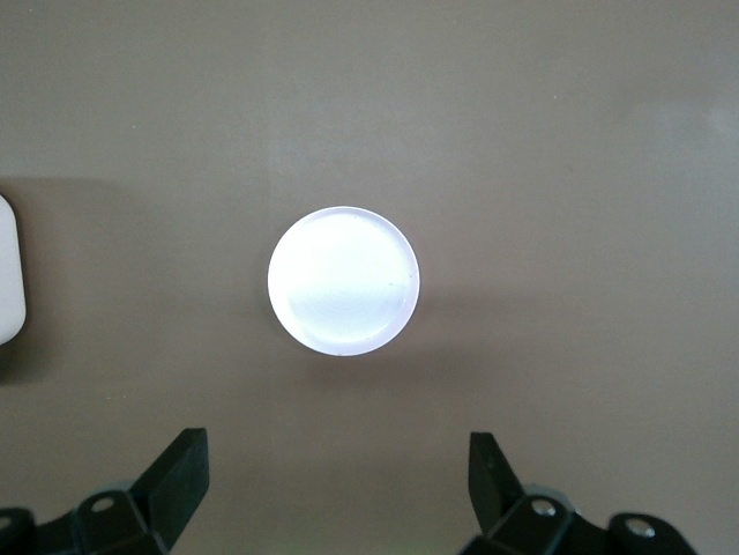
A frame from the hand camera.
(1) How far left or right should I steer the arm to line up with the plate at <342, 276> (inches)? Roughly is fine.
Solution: left: 1 in
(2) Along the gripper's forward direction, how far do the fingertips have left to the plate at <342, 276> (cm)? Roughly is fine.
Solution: 41 cm
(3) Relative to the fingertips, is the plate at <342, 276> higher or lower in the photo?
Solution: higher
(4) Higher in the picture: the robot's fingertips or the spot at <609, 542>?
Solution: the robot's fingertips
